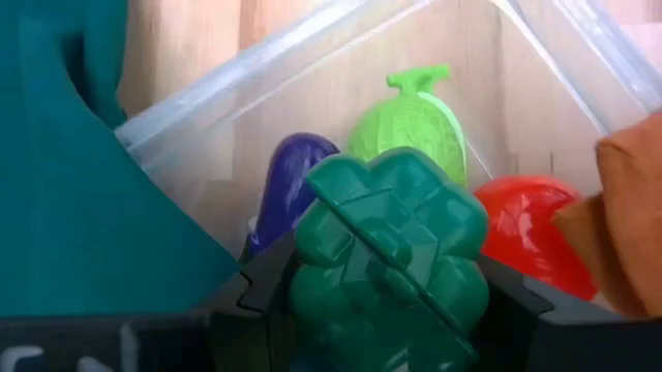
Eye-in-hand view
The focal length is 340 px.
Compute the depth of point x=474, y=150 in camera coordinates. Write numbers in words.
seven inches
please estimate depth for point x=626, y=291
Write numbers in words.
three inches
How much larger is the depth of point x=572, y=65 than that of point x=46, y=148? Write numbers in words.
three inches
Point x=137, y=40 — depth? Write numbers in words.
seven inches
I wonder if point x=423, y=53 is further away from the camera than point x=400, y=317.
yes
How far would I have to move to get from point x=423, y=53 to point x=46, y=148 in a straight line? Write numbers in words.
seven inches
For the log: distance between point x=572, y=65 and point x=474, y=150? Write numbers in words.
three inches
